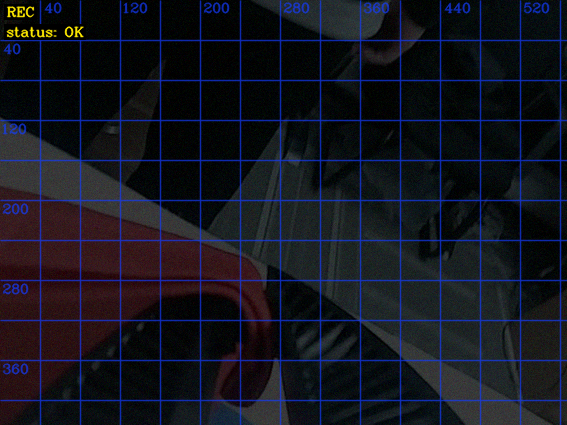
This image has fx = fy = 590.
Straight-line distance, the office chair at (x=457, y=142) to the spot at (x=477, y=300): 0.61 m.
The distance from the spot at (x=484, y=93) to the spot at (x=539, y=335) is 0.81 m.
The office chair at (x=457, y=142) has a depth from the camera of 1.79 m.
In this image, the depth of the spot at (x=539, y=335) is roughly 1.98 m.
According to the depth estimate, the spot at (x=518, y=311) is 2.19 m from the camera.
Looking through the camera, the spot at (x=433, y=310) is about 1.91 m away.
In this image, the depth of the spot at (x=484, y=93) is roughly 1.90 m.
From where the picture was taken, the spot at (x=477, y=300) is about 2.08 m away.
